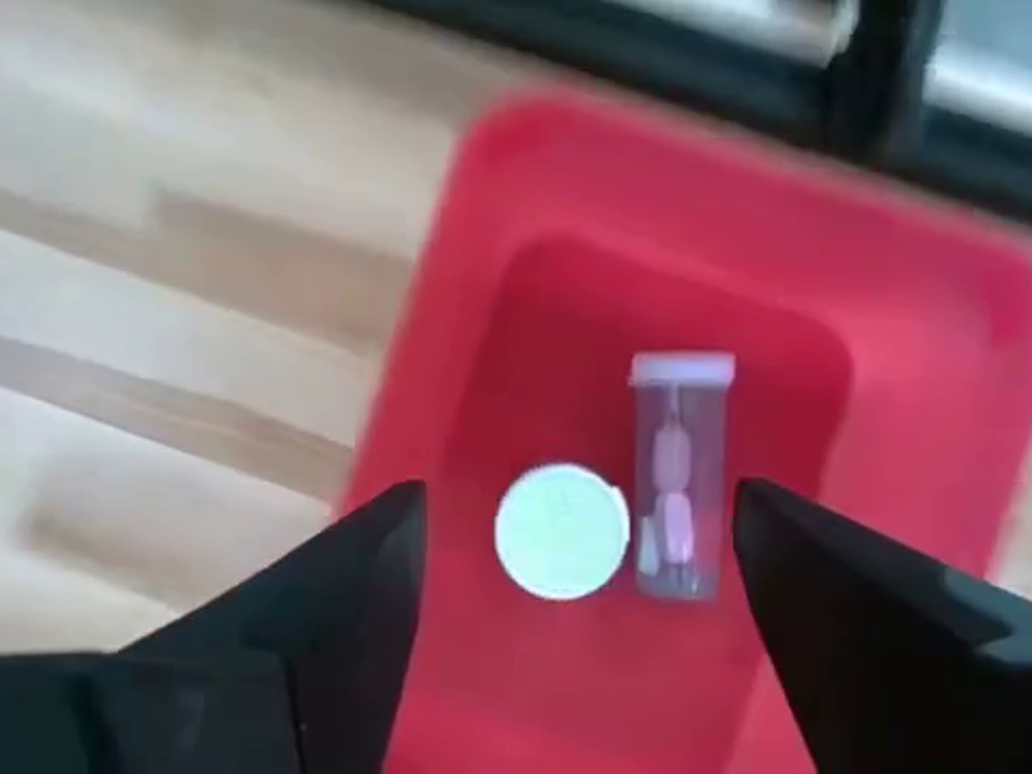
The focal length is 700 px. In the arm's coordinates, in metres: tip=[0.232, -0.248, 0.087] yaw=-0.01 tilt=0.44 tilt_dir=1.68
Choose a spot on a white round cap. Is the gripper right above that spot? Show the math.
White round cap: at (693, 368)
Going straight down, the gripper lands at: (578, 474)
Error right in the picture: about 0.031 m
Error up in the picture: about 0.029 m
Picture right, in the arm's axes = (cos(yaw), sin(yaw)) = (cos(-0.01), sin(-0.01)) = (1.000, -0.010)
Picture up, in the arm's axes = (-sin(yaw), cos(yaw)) = (0.010, 1.000)
Move = error right * picture right + error up * picture up = 0.031 * (1.000, -0.010) + 0.029 * (0.010, 1.000) = (0.031, 0.029) m
Target = tip + move = (0.232, -0.248) + (0.031, 0.029) = (0.263, -0.219) m
Length of the move = sqrt(0.031^2 + 0.029^2) = 0.042 m
Lined up (within 0.02 m)? 0.042 >= 0.02, so no
